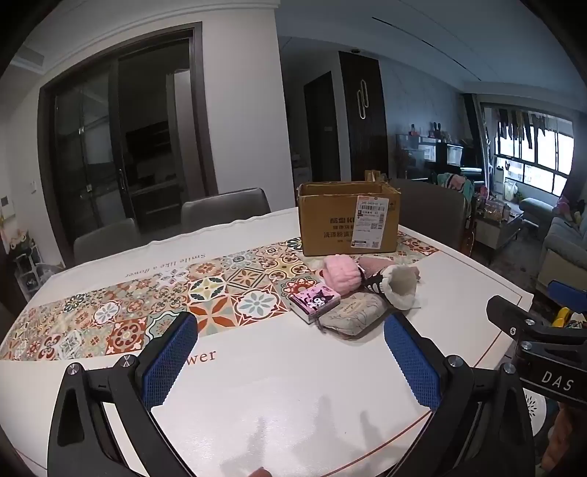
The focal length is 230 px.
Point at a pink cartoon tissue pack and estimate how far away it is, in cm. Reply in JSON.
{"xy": [316, 300], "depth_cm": 35.4}
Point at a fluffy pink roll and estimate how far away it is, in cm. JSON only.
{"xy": [341, 272], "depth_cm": 38.0}
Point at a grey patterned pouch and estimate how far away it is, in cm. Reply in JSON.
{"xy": [359, 310], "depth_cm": 31.5}
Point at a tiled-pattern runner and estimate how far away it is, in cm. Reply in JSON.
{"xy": [235, 290], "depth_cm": 44.7}
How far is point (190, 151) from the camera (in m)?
1.495
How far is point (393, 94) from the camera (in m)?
2.477
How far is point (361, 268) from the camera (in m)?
0.388
